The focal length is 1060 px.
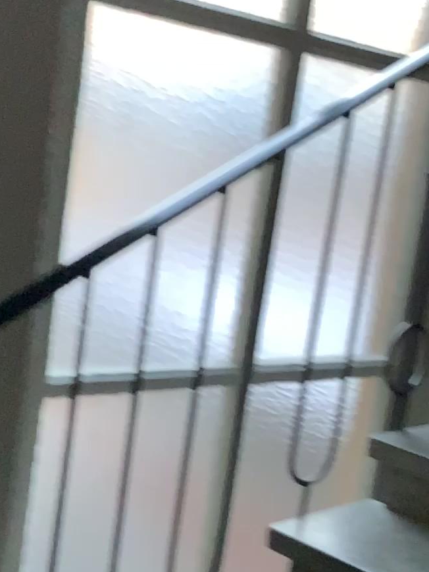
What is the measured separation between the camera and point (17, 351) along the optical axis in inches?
72.7

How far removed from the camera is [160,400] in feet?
8.56

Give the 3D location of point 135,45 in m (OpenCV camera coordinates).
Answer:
(-0.17, -0.51, 2.27)

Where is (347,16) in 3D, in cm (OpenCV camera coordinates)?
(34, -69, 275)

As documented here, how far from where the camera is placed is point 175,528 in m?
2.71

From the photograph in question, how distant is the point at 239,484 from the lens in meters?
2.80

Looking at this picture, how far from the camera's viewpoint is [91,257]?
69.5 inches

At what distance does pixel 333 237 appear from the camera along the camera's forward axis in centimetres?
315

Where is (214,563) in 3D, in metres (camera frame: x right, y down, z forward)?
(0.00, 0.74, 2.80)

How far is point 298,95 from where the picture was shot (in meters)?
2.63

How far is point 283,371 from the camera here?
8.58ft

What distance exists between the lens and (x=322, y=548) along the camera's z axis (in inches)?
81.7
